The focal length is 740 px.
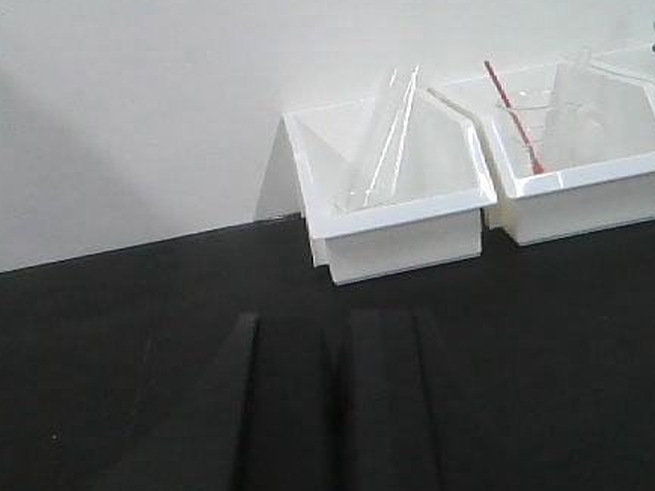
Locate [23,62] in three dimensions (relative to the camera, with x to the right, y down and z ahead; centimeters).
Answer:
(-29.7, -17.9, 72.0)

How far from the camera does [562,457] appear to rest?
0.40 metres

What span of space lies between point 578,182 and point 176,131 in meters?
0.40

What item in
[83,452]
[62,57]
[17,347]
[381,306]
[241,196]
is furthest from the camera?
[241,196]

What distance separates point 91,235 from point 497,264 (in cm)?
43.0

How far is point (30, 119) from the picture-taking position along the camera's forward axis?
0.74 m

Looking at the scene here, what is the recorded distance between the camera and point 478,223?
23.80 inches

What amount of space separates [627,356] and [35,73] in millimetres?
588

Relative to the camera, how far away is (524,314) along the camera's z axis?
527mm

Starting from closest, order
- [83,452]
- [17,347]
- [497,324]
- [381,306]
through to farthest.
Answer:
1. [83,452]
2. [497,324]
3. [381,306]
4. [17,347]

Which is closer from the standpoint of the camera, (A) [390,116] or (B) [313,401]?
(B) [313,401]

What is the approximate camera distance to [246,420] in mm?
88

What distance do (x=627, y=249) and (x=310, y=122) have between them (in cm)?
33.5

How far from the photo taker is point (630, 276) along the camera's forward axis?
0.55 meters

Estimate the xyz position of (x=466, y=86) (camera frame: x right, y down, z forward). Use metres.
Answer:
(0.147, -0.168, 0.772)

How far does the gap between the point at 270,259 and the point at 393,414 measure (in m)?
0.61

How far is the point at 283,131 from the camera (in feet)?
2.53

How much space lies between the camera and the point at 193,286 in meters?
0.67

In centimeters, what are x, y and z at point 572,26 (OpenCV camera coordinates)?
(26.2, -23.3, 77.5)

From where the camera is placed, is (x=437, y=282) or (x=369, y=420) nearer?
(x=369, y=420)

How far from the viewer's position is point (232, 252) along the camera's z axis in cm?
72.4

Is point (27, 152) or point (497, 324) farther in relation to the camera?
point (27, 152)

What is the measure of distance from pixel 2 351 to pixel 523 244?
43.7 centimetres
